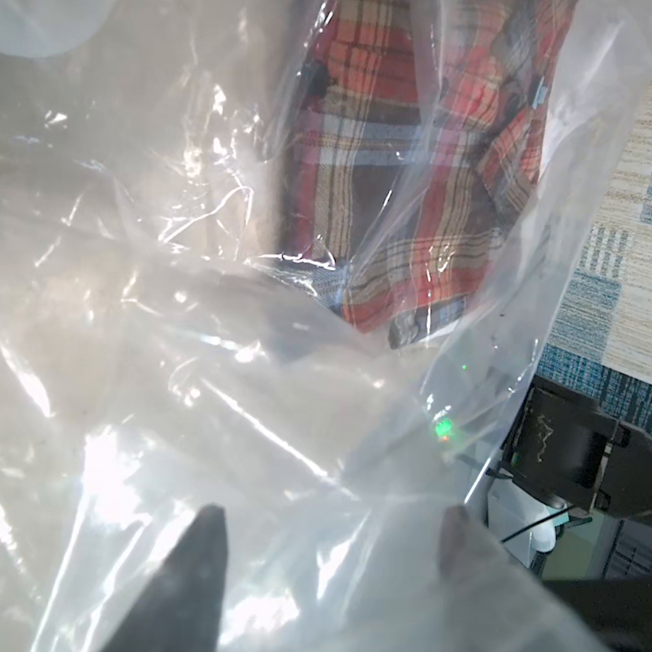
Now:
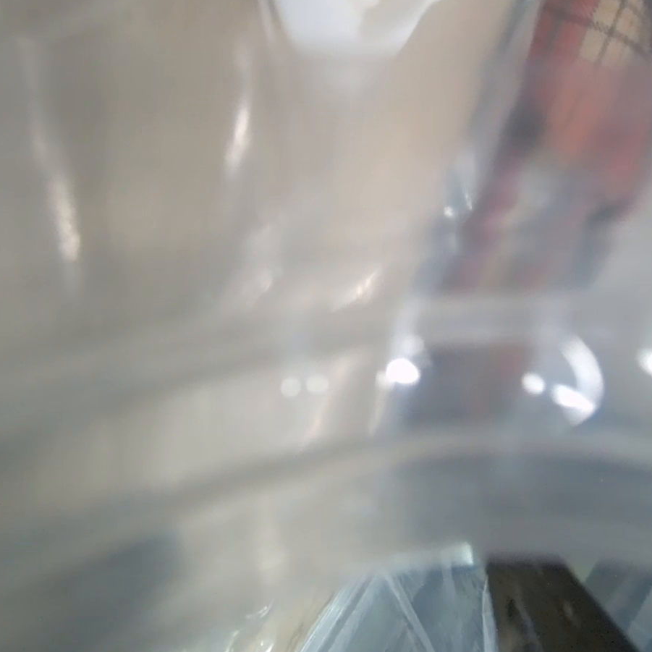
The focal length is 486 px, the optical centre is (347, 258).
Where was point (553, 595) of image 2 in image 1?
on the gripper
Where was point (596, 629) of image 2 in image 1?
on the gripper
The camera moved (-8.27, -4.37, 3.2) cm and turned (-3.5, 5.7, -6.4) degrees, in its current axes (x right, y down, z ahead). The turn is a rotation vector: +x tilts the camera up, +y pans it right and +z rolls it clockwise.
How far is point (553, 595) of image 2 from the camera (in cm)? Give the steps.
In image 1: it moves with the camera, so can't triangulate
Depth ≈ 7.0 cm
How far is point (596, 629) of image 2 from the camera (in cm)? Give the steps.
In image 1: it moves with the camera, so can't triangulate
Depth ≈ 6.4 cm
